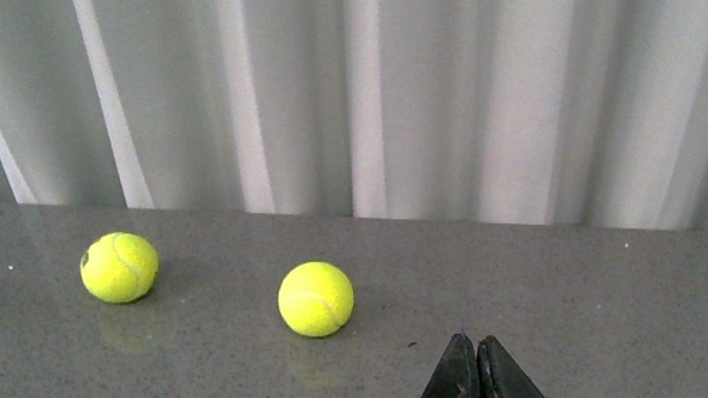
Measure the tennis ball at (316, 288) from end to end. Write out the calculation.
True size ≈ 6.4 cm
Endpoints: (316, 262), (316, 335)
Size in pixels = 335 - 262 = 73 px
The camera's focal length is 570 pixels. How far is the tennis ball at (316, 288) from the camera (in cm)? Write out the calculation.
Distance = focal length × true size / size in pixels = 570 × 6.4 / 73 = 50.0 cm
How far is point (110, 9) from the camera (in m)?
0.599
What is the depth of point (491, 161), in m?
0.701
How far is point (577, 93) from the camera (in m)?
0.652
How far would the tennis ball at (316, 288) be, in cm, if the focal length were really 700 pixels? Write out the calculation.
Distance = focal length × true size / size in pixels = 700 × 6.4 / 73 = 61.4 cm
